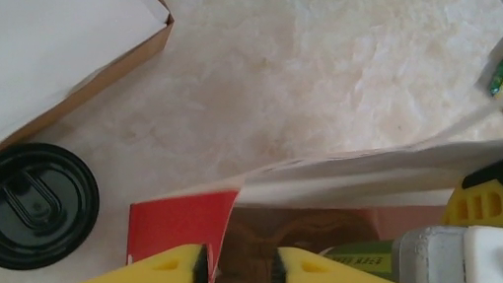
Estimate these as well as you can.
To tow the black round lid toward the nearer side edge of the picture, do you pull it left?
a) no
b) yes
b

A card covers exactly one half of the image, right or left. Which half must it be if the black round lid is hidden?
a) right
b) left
b

